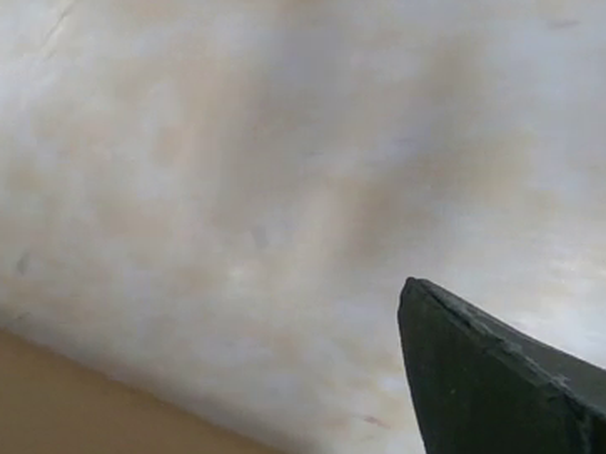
nearer to lens (the spot at 543,100 / the spot at 196,378): The spot at 543,100
distance between the spot at 543,100 and the spot at 196,378: 145 mm
the spot at 55,141 distance to camera: 244 mm
range the spot at 55,141 to the spot at 206,134: 55 mm
Euclidean the spot at 423,109–the spot at 22,373: 161 mm
the spot at 22,373 depth (from camera): 245 mm
